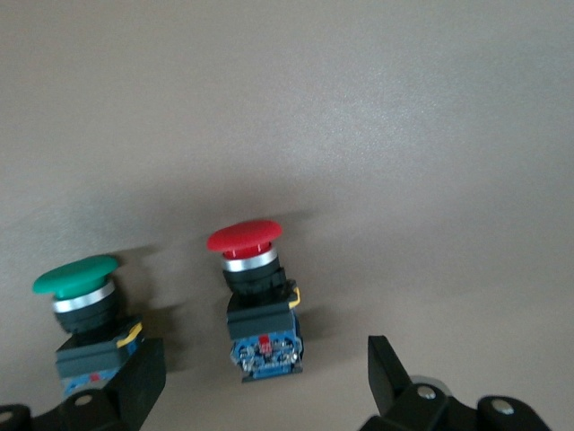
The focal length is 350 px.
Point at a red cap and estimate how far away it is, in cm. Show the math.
Pixel: (246, 240)
Opposite edges: (208, 249), (282, 231)
Apparent size = √((282 - 208)² + (249 - 231)²) = 76 px
Actual size ≈ 3.9 cm
Distance = focal length · actual size / apparent size = 350 · 3.9 / 76 = 18.0 cm
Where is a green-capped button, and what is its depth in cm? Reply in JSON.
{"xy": [76, 278], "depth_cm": 17.8}
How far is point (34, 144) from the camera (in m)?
0.191
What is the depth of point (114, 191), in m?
0.195
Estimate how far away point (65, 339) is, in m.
0.206
